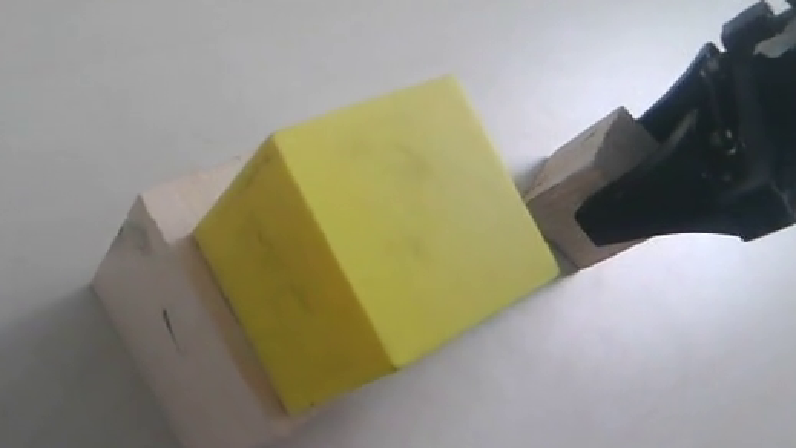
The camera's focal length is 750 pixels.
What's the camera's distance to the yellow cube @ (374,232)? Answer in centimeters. ~17.1 centimeters
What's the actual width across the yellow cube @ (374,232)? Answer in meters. ~0.058 meters
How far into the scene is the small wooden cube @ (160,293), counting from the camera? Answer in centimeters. ~23.3 centimeters
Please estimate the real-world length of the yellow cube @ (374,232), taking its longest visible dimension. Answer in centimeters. ~8.2 centimeters
